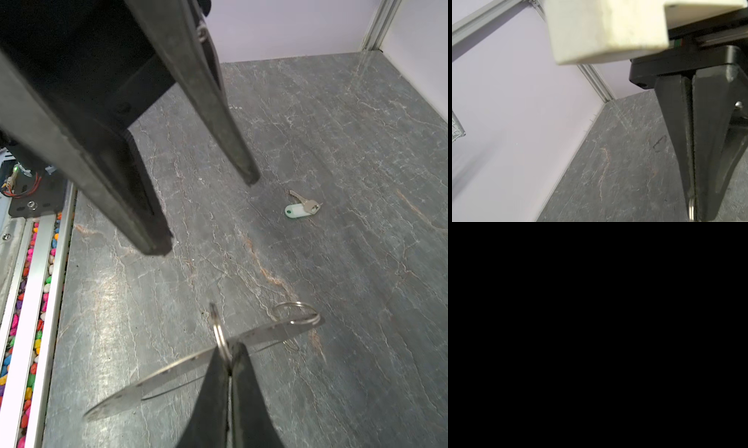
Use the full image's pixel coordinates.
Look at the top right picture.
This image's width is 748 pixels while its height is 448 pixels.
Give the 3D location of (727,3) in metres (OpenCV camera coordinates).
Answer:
(0.058, -0.046, 0.103)

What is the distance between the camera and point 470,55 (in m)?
0.65

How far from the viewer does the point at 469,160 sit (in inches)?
23.62

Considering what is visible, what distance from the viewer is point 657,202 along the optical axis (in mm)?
425

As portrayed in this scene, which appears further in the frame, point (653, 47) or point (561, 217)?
point (561, 217)

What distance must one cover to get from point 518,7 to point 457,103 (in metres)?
0.31

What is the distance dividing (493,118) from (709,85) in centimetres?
61.7

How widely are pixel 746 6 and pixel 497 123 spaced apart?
0.63 metres

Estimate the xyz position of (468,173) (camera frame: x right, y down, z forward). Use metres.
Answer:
(-0.271, 0.127, 0.593)

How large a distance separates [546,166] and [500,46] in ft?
1.03

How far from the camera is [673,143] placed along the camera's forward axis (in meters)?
0.13

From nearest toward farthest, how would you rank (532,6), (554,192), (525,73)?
(554,192) < (525,73) < (532,6)

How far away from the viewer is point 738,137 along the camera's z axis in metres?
0.13

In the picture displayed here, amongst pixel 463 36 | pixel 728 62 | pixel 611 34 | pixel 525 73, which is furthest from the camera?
pixel 525 73

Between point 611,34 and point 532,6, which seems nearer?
point 611,34

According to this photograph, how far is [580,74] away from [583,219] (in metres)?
0.49

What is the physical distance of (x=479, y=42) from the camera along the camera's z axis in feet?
2.19

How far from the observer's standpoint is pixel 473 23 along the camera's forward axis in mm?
637

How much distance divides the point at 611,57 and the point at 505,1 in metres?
0.71

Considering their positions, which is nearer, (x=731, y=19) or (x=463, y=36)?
(x=731, y=19)

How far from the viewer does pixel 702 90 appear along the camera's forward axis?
0.12m

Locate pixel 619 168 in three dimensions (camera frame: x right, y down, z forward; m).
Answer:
(0.050, 0.126, 0.565)

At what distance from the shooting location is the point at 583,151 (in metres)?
0.73
